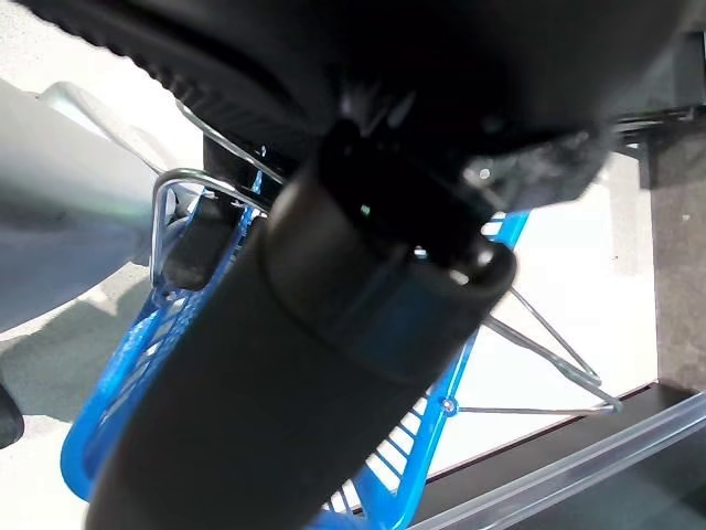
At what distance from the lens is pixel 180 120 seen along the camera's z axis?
1.533ft

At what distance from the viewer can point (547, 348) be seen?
657 mm

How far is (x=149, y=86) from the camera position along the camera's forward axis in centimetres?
45.4

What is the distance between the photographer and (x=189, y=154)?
1.556ft
